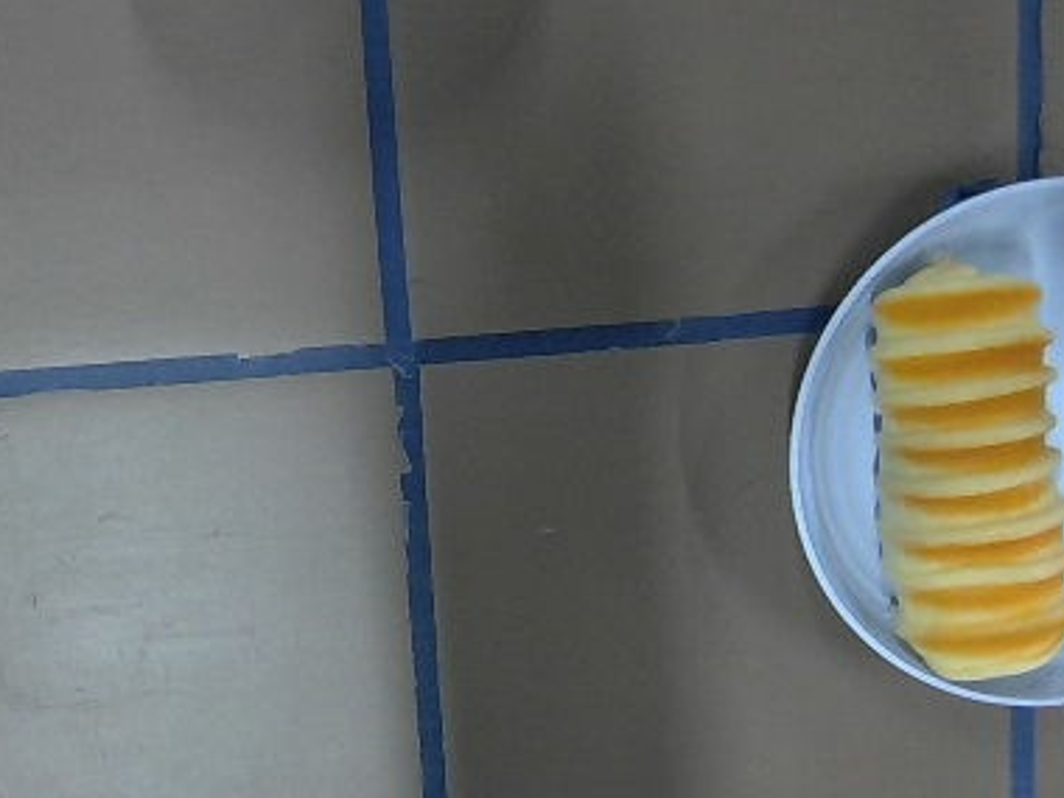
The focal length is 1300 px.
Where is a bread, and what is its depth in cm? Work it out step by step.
Location: (975, 550)
Endpoints: (948, 260), (991, 675)
Span in the image = √((991 - 948)² + (675 - 260)²) = 417 px
Actual span ≈ 15.3 cm
Depth = focal length × actual span / span in the image = 1300 × 15.3 / 417 = 47.7 cm
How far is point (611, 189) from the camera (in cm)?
48.8
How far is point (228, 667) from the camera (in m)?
0.515
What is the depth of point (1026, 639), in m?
0.472
